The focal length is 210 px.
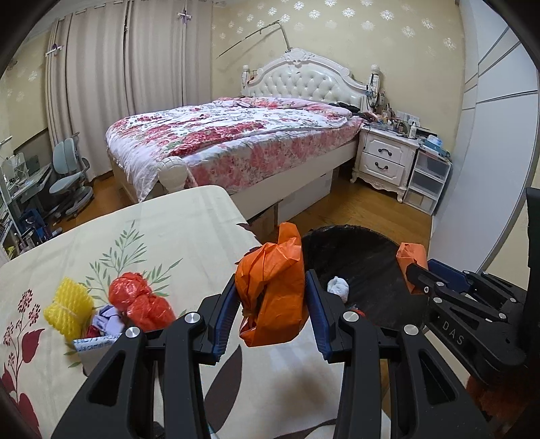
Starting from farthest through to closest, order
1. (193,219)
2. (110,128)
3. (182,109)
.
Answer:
(182,109) > (110,128) > (193,219)

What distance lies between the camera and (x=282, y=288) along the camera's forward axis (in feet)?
0.33

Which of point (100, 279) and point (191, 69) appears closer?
point (100, 279)

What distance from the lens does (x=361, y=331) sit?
0.06 metres

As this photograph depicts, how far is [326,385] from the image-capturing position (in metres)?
0.14

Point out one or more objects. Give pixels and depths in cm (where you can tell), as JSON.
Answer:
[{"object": "crumpled orange bag", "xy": [270, 294], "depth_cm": 9.7}, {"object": "black-lined bin", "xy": [357, 256], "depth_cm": 42.7}, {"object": "white wad", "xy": [338, 288]}, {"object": "floral-clothed table", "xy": [168, 236], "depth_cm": 28.1}]

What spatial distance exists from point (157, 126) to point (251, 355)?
138.9cm

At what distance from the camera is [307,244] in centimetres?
39.9

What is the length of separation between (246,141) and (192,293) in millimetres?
697

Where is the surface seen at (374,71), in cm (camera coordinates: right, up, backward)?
(101.3, 153.3, -141.0)

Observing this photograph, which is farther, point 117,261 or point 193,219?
point 193,219

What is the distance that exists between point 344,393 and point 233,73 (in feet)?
11.75

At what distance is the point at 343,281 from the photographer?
40.8 centimetres

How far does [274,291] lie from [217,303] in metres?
0.03

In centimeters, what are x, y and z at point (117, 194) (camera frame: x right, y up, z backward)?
(-163.4, 35.3, -173.7)

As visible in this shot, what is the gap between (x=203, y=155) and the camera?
0.65 metres

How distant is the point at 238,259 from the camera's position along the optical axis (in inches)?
10.05

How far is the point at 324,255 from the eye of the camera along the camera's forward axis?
434mm
